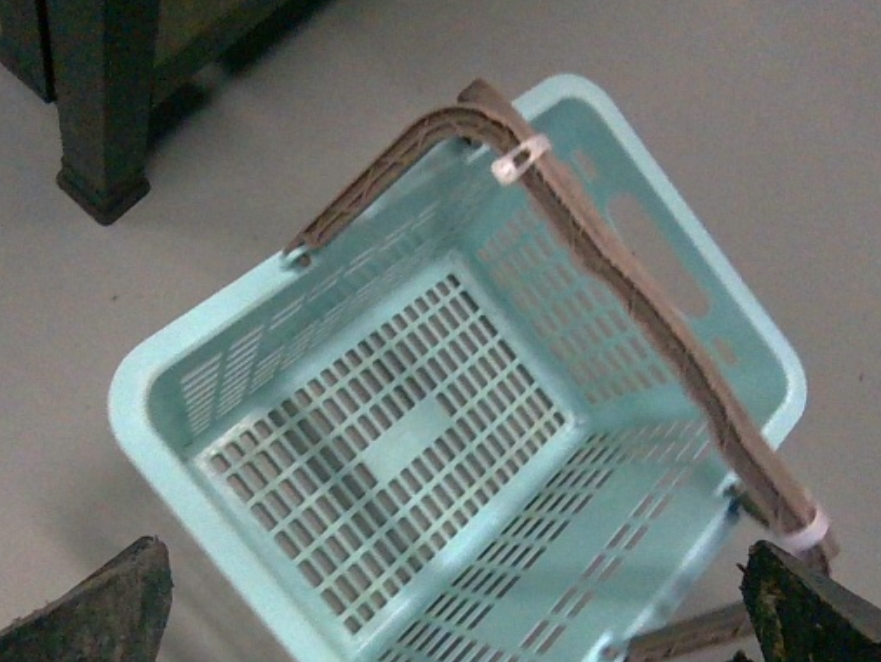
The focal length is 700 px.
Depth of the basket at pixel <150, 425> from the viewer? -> Maybe 0.312 m.
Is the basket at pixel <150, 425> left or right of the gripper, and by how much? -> From here, 0.114 m to the left.
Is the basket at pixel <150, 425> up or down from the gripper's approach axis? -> Shift down.
